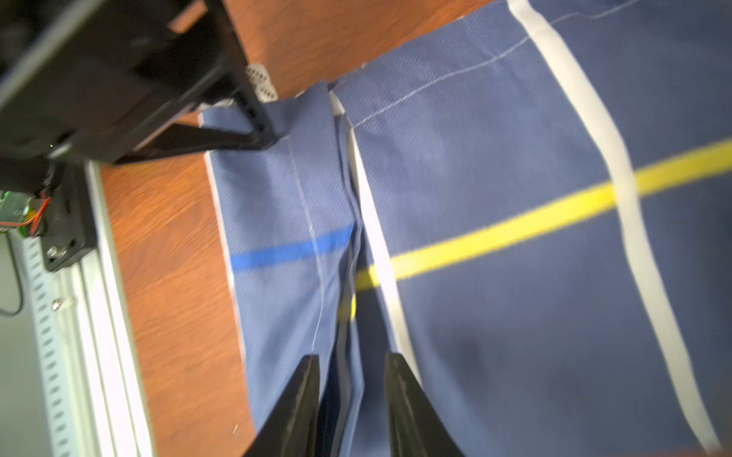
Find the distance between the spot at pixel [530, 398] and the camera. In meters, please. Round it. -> 0.12 m
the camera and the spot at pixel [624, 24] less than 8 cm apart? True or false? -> False
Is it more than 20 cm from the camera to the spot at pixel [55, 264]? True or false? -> True
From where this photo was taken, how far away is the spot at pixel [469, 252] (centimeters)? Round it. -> 13 cm
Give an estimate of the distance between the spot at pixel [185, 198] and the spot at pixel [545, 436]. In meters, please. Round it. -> 0.26 m
